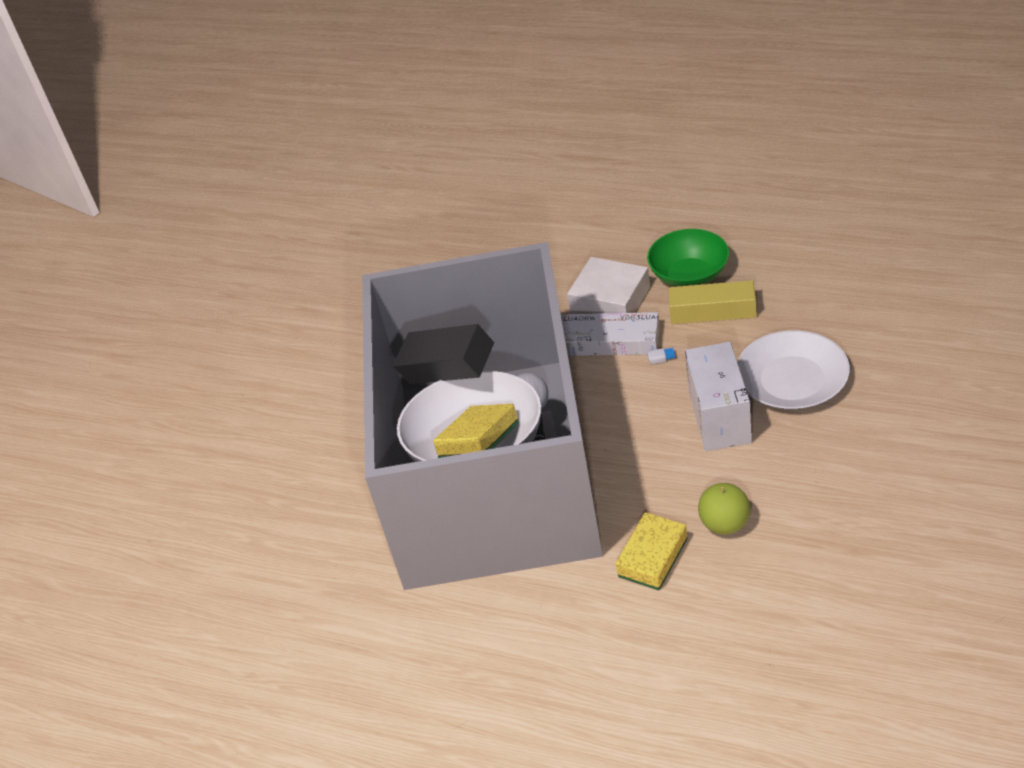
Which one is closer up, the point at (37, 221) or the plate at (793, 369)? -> plate at (793, 369)
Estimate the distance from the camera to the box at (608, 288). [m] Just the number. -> 2.07
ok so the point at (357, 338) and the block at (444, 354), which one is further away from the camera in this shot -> point at (357, 338)
